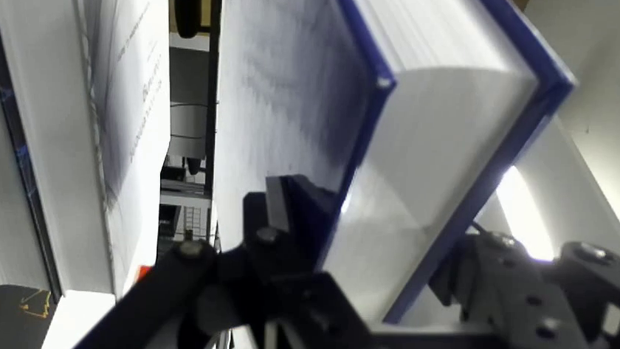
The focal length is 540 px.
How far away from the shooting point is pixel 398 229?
12.4 cm

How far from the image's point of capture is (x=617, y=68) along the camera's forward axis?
2.56m

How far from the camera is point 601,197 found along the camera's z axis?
2477mm

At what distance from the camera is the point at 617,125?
2.55m

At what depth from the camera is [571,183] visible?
8.738ft

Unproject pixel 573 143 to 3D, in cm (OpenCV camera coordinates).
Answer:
(128.3, -15.7, 278.9)

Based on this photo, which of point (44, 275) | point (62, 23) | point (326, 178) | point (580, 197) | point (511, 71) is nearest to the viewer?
point (511, 71)

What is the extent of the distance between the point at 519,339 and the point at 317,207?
5.0 cm

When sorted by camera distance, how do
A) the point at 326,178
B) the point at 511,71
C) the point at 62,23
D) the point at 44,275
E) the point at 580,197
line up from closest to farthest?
the point at 511,71 < the point at 326,178 < the point at 62,23 < the point at 44,275 < the point at 580,197

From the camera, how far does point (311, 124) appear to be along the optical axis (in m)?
0.13

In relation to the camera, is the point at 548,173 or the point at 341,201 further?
the point at 548,173

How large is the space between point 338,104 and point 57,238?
0.24 meters

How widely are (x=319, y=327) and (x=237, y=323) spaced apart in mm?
36

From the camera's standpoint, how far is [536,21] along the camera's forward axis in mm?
3159

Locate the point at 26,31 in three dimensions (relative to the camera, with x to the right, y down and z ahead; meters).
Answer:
(-0.114, -0.058, 0.203)

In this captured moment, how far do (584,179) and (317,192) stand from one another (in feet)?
9.00

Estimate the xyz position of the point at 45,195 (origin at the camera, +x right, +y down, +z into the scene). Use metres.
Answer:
(-0.136, 0.011, 0.264)

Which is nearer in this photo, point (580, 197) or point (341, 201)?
point (341, 201)

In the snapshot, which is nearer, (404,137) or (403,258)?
(404,137)

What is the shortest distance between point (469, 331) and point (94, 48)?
0.623ft

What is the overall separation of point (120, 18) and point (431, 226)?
0.672ft

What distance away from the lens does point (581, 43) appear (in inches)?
109.82

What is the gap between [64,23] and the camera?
20.2 cm
